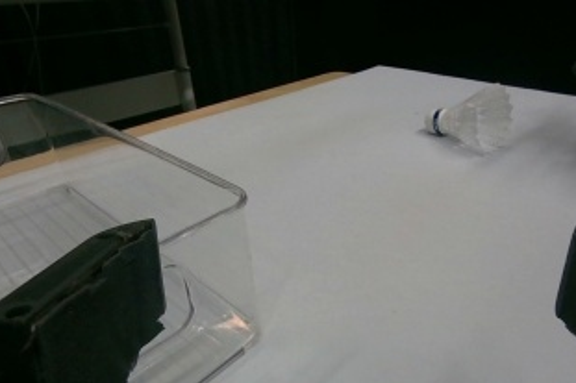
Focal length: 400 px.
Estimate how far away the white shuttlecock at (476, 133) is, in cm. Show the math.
Physical span ≈ 5.4 cm
Opposite edges: (462, 102), (486, 153)
Span in pixels = √((486 − 462)² + (153 − 102)²) = 56 px
Depth = focal length × physical span / span in pixels = 400 × 5.4 / 56 = 38.6 cm
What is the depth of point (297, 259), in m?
0.250
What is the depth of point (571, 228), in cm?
27.7
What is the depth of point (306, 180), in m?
0.340
